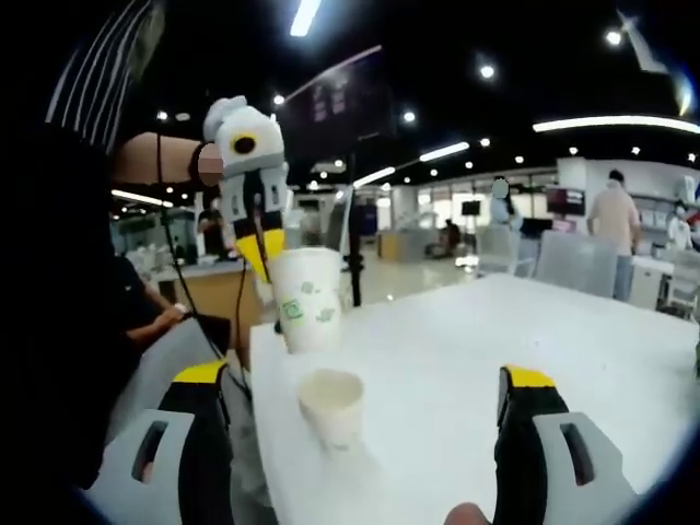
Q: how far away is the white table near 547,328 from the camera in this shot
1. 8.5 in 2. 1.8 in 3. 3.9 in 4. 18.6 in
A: 4
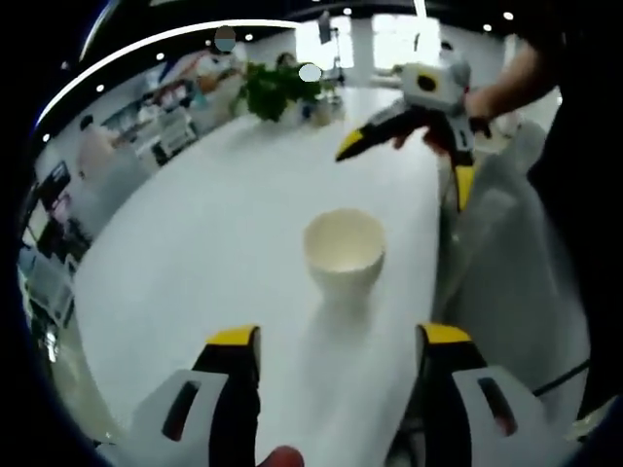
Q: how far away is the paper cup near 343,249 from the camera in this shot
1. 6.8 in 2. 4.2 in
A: 1
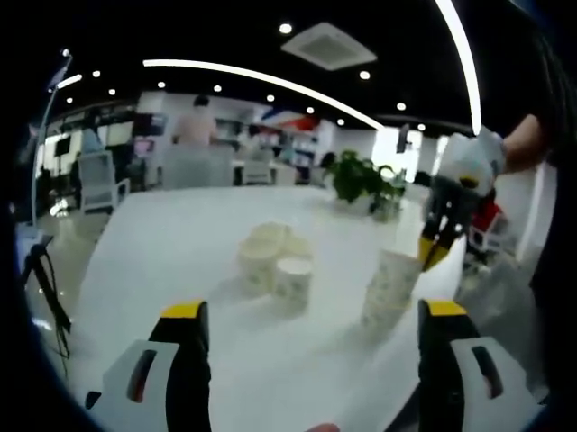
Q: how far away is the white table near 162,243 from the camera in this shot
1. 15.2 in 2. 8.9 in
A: 1
